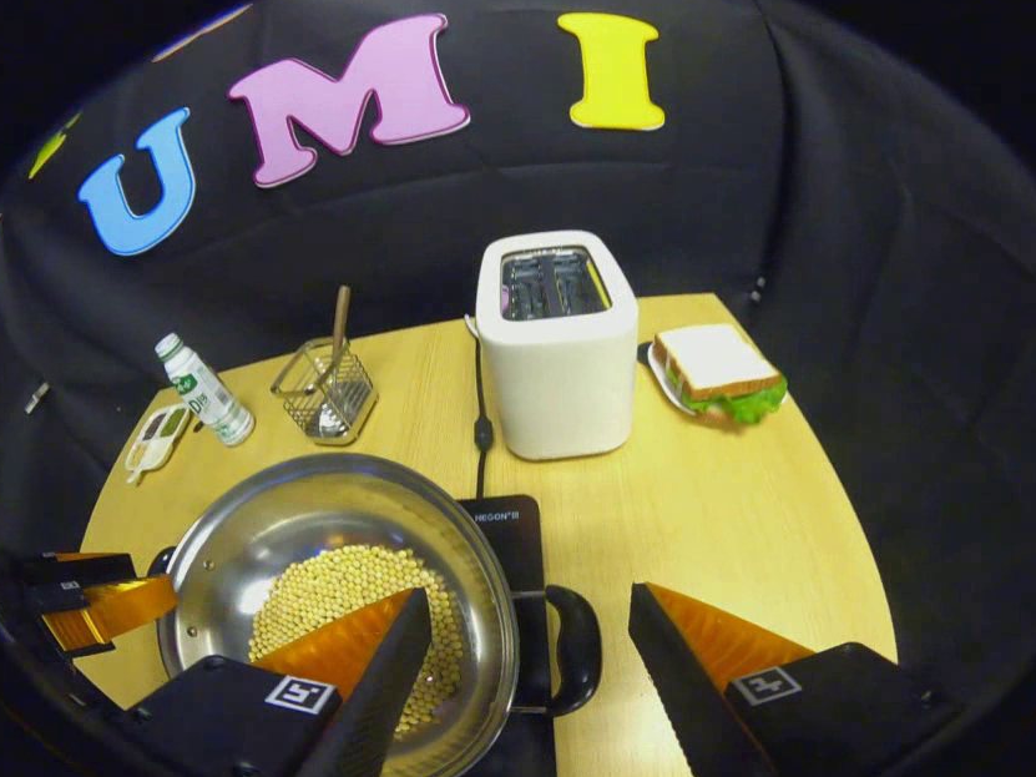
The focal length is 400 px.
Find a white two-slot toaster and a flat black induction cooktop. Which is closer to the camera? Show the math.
White two-slot toaster: pixel (557, 346), depth ≈ 26.5 cm
Flat black induction cooktop: pixel (504, 520), depth ≈ 29.4 cm
Comparison: 26.5 < 29.4
Closer: white two-slot toaster
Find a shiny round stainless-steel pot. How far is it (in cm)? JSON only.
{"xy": [248, 550], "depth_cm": 24.0}
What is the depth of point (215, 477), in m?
0.450
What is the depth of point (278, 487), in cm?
24.6
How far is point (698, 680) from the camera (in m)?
0.074
